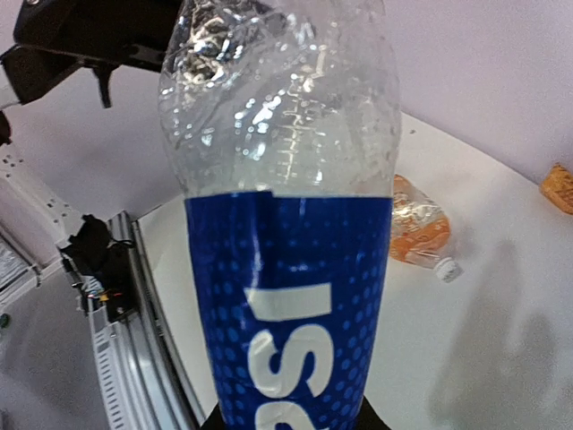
Q1. For this photo, is the spot at pixel (509, 85) or the spot at pixel (508, 168) closer to the camera?
A1. The spot at pixel (509, 85).

Q2. Does the spot at pixel (74, 279) or the spot at pixel (496, 312) sit farther from the camera?
A2. The spot at pixel (74, 279).

Q3. Work out how far the spot at pixel (445, 416) is from the camera's viewpoint. Give it in inches.
A3. 10.7 in.

Q4. whats closer to the camera the spot at pixel (500, 350) or the spot at pixel (500, 182)
A4. The spot at pixel (500, 350).

